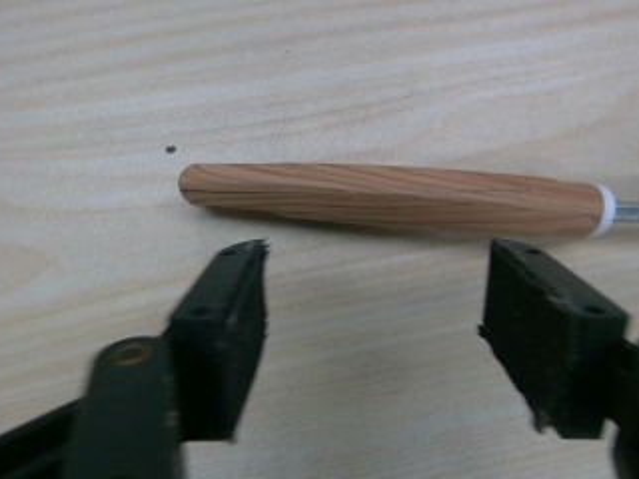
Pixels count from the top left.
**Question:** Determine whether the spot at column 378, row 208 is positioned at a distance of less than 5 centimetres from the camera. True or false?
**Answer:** False

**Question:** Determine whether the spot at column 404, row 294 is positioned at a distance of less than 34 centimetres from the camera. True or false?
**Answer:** True

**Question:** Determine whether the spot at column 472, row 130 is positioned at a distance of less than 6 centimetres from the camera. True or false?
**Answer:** False

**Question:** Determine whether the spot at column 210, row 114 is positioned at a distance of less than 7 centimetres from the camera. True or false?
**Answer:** False

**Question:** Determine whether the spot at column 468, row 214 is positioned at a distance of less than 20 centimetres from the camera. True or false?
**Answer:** True

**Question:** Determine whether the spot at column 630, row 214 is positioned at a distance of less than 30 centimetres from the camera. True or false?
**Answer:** True

